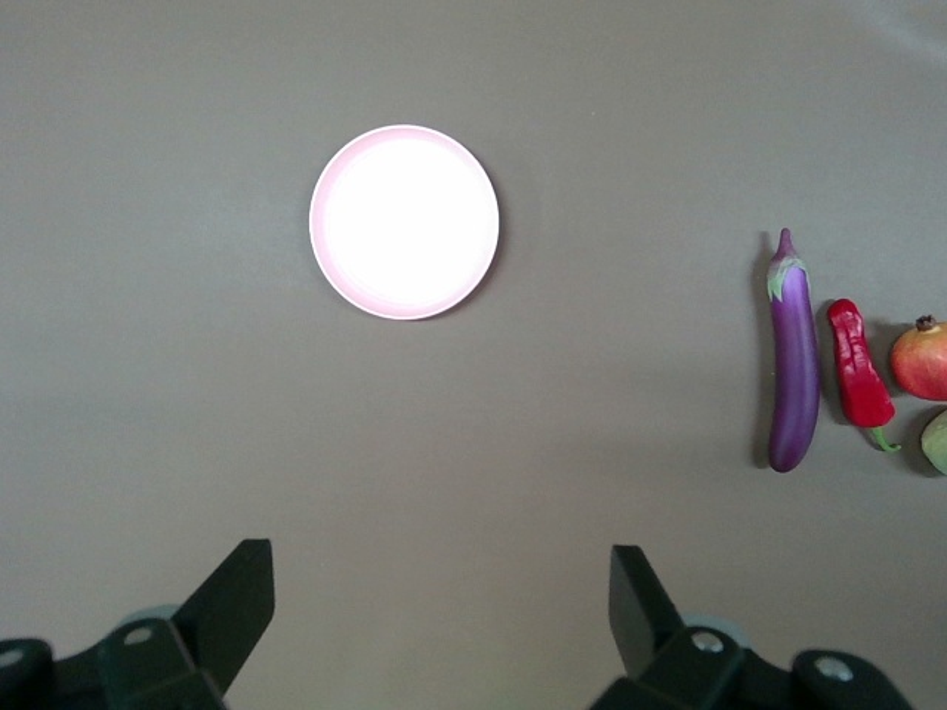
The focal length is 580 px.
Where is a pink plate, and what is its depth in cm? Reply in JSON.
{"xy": [403, 213], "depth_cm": 60.8}
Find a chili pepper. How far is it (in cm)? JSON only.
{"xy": [866, 400], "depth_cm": 57.6}
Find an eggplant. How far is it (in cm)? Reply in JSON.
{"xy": [787, 280], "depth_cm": 56.9}
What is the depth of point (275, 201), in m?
0.623
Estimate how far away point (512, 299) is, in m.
0.619
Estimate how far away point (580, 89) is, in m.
0.594
